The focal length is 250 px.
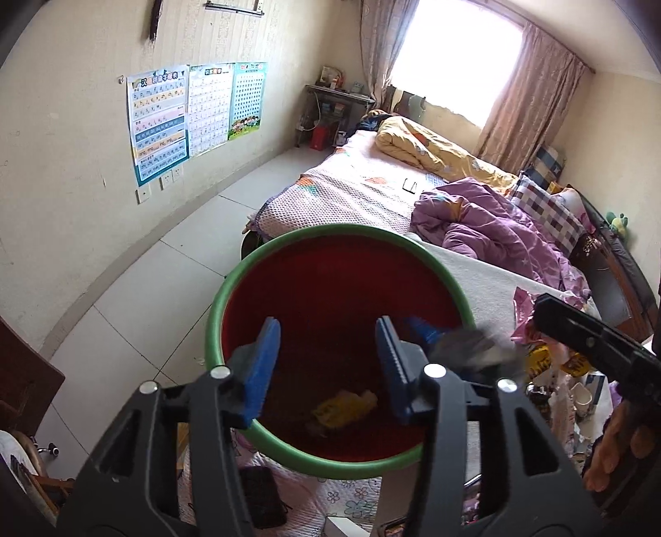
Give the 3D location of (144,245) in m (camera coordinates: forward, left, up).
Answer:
(1.191, 1.073, 0.078)

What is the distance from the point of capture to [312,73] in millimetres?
2143

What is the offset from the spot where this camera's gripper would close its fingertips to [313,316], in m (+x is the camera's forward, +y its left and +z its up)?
(0.188, 0.020, -0.038)

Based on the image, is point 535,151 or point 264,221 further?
point 535,151

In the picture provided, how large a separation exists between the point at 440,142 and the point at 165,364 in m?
2.191

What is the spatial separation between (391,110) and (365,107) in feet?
1.016

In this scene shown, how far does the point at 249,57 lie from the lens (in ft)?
4.097

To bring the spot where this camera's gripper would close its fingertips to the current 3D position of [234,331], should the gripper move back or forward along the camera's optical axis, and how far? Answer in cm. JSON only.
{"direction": "forward", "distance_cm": 7.7}

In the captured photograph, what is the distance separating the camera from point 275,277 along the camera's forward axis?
0.866 feet

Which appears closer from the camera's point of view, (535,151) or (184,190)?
(184,190)

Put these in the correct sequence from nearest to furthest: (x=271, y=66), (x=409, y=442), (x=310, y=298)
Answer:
(x=409, y=442) < (x=310, y=298) < (x=271, y=66)

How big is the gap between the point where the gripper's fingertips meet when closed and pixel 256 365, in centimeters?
5.3

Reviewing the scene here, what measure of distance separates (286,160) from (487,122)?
2170 mm

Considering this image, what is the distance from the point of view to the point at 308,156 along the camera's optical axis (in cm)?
248.5

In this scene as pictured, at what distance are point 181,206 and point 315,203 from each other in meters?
0.982

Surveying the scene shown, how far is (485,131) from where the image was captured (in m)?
2.105

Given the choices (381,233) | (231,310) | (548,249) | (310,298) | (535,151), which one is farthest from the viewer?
(535,151)

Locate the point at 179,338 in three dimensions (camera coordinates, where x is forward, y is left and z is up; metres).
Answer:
(0.946, 0.661, -0.349)

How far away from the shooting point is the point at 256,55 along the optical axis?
1.291m

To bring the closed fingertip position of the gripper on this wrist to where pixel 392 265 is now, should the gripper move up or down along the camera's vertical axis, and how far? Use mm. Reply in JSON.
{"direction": "up", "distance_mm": 27}

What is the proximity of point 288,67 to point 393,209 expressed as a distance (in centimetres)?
167.4

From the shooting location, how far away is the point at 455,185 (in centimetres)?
122.6

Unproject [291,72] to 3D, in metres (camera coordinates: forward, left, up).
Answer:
(1.813, 0.337, 1.669)

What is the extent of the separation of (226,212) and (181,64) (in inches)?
40.19

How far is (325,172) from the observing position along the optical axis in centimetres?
120.6

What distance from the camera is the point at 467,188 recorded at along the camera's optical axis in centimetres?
119.6

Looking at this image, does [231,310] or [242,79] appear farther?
[242,79]
